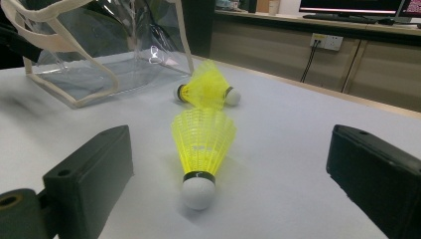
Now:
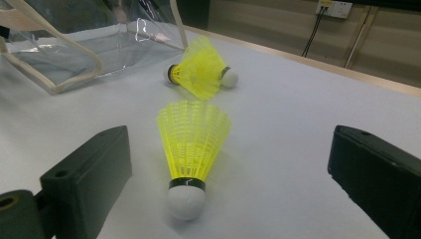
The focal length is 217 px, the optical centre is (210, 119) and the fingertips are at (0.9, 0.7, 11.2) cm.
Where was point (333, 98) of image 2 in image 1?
[327, 114]
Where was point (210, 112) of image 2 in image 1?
[219, 117]
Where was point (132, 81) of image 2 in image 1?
[144, 99]
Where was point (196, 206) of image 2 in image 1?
[207, 196]
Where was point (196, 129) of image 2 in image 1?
[207, 131]
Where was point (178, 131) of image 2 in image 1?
[191, 133]
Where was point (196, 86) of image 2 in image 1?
[202, 103]
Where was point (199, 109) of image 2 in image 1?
[209, 114]
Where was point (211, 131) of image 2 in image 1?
[220, 133]
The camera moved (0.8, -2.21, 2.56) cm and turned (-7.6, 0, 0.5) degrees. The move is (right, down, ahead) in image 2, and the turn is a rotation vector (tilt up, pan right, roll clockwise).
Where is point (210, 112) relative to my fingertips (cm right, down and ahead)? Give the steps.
Same point in image 1: (219, 117)
Lens distortion: small
Corrected for the turn = (219, 117) rotated by (7.6, 0, -0.5) degrees = (219, 88)
Parallax in y = 88 - 112 = -24 px
Pixels from centre = 88 - 119 = -31 px
Depth = (focal length · move down - pixels from centre · move ahead) / parallax = (217 · (-2.21) - (-31) · 2.56) / (-24) = (-479.57 - (-79.36)) / (-24) = -400.21 / (-24) = 16.7 cm
Right of the camera = (x - centre x) · depth / focal length = (210 - 210) · 16.7 / 217 = 0.0 cm
Down from the camera = (y - centre y) · depth / focal length = (112 - 119) · 16.7 / 217 = -0.5 cm
Offset = (right, down, depth) - fingertips = (0.0, -0.5, 16.7) - (0.9, 0.7, 11.2) = (-0.9, -1.2, 5.5) cm
Is that point where the fingertips would close? no
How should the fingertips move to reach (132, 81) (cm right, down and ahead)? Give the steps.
Same point in image 1: (144, 99)
Lens distortion: small, but the shift is too small to rely on once the turn is undone
Depth ≈ 32.0 cm
Right of the camera = (x - centre x) · depth / focal length = (132 - 210) · 32.0 / 217 = -11.5 cm
Down from the camera = (y - centre y) · depth / focal length = (81 - 119) · 32.0 / 217 = -5.6 cm
Offset = (right, down, depth) - fingertips = (-11.5, -5.6, 32.0) - (0.9, 0.7, 11.2) = (-12.4, -6.3, 20.8) cm
Is that point where the fingertips would close? no
